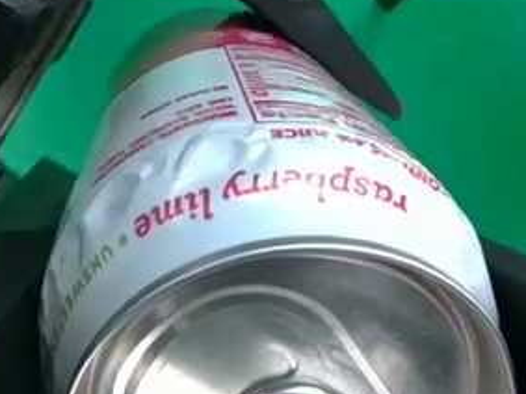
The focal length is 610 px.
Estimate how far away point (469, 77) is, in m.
0.358
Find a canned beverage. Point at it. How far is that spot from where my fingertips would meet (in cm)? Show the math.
Where the fingertips would meet: pixel (268, 254), depth ≈ 10.9 cm
Canned beverage: pixel (277, 354), depth ≈ 7.0 cm
Ahead = object depth - fingertip depth = 7.0 - 10.9 = -3.9 cm
Right of the fingertips ≈ -0.3 cm
Down from the fingertips ≈ 0.5 cm
Distance = √(ahead² + right² + down²) = √((-3.9)² + (-0.3)² + 0.5²) = 3.9 cm
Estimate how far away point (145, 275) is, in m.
0.065
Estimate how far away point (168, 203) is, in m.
0.070
